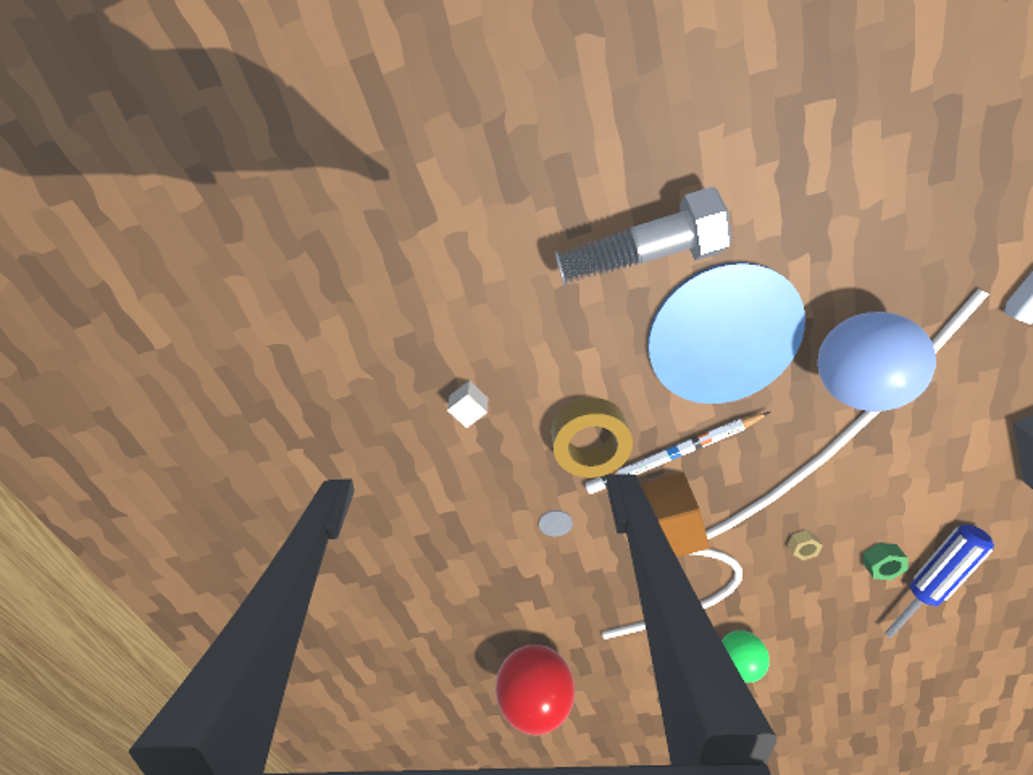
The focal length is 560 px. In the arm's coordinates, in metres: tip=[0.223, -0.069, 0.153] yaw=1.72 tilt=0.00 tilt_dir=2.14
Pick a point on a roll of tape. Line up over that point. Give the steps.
Roll of tape: pixel (596, 456)
Where the gripper would land: (493, 261)
Gap right in the image ≈ 0.065 m
Gap up in the image ≈ -0.133 m
Image right, in the arm's axes = (cos(yaw), sin(yaw)) = (cos(1.72), sin(1.72)) = (-0.149, 0.989)
Image up, in the arm's axes = (-sin(yaw), cos(yaw)) = (-0.989, -0.149)
Move = gap right · image right + gap up · image up = 0.065 · (-0.149, 0.989) + (-0.133) · (-0.989, -0.149) = (0.122, 0.084) m
Goal = tip + move = (0.223, -0.069) + (0.122, 0.084) = (0.345, 0.015) m
Distance to move = √(0.122² + 0.084²) = 0.148 m
Lined up before moving (within 0.02 m)? 0.148 ≥ 0.02, so no
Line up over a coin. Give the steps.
Coin: pixel (556, 523)
Where the gripper would land: (493, 261)
Gap right in the image ≈ 0.040 m
Gap up in the image ≈ -0.201 m
Image right, in the arm's axes = (cos(yaw), sin(yaw)) = (cos(1.72), sin(1.72)) = (-0.149, 0.989)
Image up, in the arm's axes = (-sin(yaw), cos(yaw)) = (-0.989, -0.149)
Move = gap right · image right + gap up · image up = 0.040 · (-0.149, 0.989) + (-0.201) · (-0.989, -0.149) = (0.193, 0.070) m
Goal = tip + move = (0.223, -0.069) + (0.193, 0.070) = (0.416, 0.001) m
Distance to move = √(0.193² + 0.070²) = 0.205 m
Lined up before moving (within 0.02 m)? 0.205 ≥ 0.02, so no
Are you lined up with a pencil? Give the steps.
Pencil: pixel (678, 449)
Where the gripper would land: (493, 261)
Gap right in the image ≈ 0.120 m
Gap up in the image ≈ -0.131 m
Image right, in the arm's axes = (cos(yaw), sin(yaw)) = (cos(1.72), sin(1.72)) = (-0.149, 0.989)
Image up, in the arm's axes = (-sin(yaw), cos(yaw)) = (-0.989, -0.149)
Move = gap right · image right + gap up · image up = 0.120 · (-0.149, 0.989) + (-0.131) · (-0.989, -0.149) = (0.112, 0.138) m
Goal = tip + move = (0.223, -0.069) + (0.112, 0.138) = (0.335, 0.069) m
Distance to move = √(0.112² + 0.138²) = 0.178 m
Lined up (within 0.02 m)? 0.178 ≥ 0.02, so no
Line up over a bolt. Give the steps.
Bolt: pixel (656, 238)
Where the gripper would land: (493, 261)
Gap right in the image ≈ 0.085 m
Gap up in the image ≈ 0.018 m
Image right, in the arm's axes = (cos(yaw), sin(yaw)) = (cos(1.72), sin(1.72)) = (-0.149, 0.989)
Image up, in the arm's axes = (-sin(yaw), cos(yaw)) = (-0.989, -0.149)
Move = gap right · image right + gap up · image up = 0.085 · (-0.149, 0.989) + 0.018 · (-0.989, -0.149) = (-0.030, 0.081) m
Goal = tip + move = (0.223, -0.069) + (-0.030, 0.081) = (0.193, 0.012) m
Distance to move = √((-0.030)² + 0.081²) = 0.086 m
Lined up before moving (within 0.02 m)? 0.086 ≥ 0.02, so no
